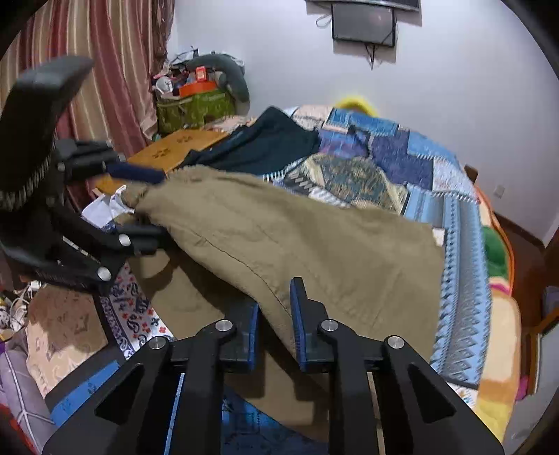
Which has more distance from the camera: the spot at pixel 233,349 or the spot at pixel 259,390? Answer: The spot at pixel 259,390.
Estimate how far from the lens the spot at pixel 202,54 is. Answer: 52.5 inches.
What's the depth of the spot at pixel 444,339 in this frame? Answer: 6.1 inches.
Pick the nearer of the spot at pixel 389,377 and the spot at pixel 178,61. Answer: The spot at pixel 389,377.
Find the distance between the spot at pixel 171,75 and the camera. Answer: 54.0 inches.
